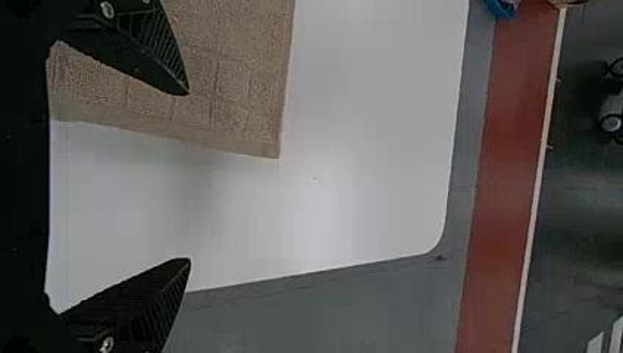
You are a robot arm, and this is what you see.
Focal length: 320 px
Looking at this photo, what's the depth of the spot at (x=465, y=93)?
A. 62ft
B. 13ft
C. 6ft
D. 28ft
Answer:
C
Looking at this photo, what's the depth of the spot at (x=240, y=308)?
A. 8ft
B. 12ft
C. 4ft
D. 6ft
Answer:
C
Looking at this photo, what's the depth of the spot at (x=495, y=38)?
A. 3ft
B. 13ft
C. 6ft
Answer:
C
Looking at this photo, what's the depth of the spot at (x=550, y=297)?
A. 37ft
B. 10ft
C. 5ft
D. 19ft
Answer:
B
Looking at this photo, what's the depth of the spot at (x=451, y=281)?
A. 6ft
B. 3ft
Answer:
A
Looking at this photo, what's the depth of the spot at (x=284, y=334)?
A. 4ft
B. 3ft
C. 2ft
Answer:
A
